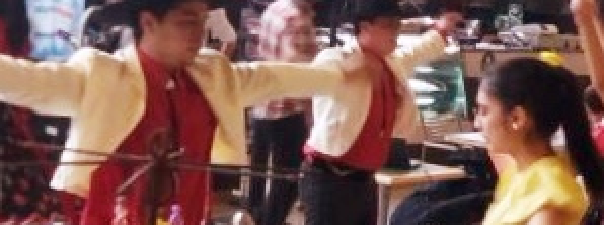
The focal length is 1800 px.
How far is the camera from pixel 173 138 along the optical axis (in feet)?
14.5

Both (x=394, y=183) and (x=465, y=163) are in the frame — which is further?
(x=465, y=163)

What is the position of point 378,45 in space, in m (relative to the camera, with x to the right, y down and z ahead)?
(0.26, -0.23, 6.18)

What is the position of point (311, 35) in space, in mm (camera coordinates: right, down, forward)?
(40, -336, 7868)

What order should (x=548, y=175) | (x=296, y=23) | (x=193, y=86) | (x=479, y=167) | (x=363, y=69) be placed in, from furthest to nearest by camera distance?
(x=479, y=167)
(x=296, y=23)
(x=363, y=69)
(x=193, y=86)
(x=548, y=175)

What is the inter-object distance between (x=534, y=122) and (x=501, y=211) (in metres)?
0.21

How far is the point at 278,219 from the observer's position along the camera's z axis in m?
9.08

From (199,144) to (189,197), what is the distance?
14 cm

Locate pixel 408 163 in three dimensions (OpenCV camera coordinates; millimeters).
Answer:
(514, 245, 8668)

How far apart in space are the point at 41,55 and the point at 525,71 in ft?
28.4

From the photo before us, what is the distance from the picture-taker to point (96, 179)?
4687mm

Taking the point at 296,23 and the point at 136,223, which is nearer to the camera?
the point at 136,223

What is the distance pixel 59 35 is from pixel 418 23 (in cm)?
256

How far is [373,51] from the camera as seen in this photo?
20.3 ft

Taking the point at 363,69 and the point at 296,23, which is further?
the point at 296,23

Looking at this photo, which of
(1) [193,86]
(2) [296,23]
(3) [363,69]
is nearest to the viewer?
(1) [193,86]

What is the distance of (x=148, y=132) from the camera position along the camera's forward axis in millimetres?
4594

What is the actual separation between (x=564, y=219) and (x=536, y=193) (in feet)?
0.29

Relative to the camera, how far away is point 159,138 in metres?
3.99

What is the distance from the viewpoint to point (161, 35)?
180 inches

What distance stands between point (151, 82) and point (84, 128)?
0.22 metres

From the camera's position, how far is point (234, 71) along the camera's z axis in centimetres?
479

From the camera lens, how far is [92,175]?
15.5 feet
